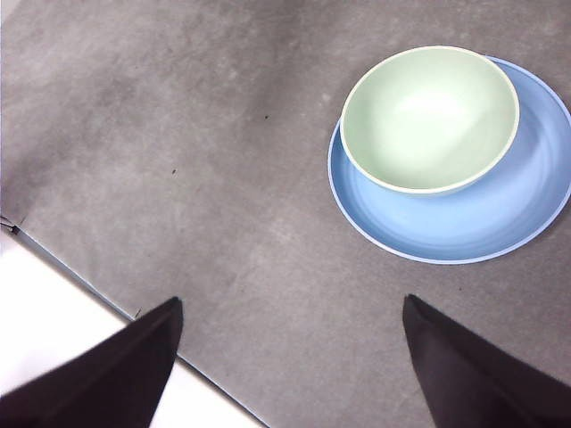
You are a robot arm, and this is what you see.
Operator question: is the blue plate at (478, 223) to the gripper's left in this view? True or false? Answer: False
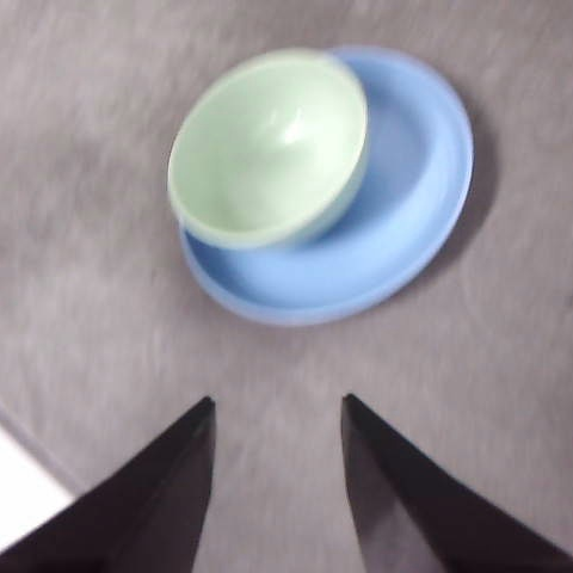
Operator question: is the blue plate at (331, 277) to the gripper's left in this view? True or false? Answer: False
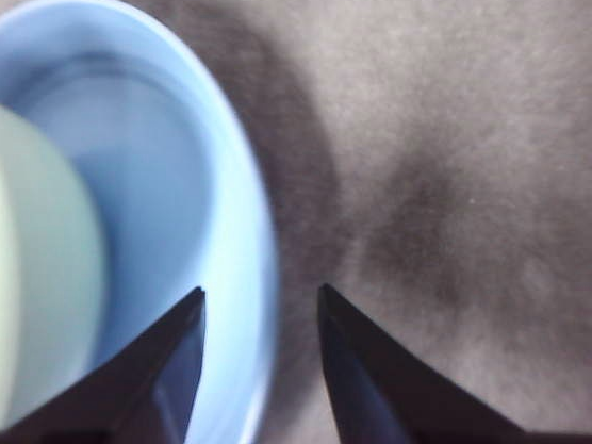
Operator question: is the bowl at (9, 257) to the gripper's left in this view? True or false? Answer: True
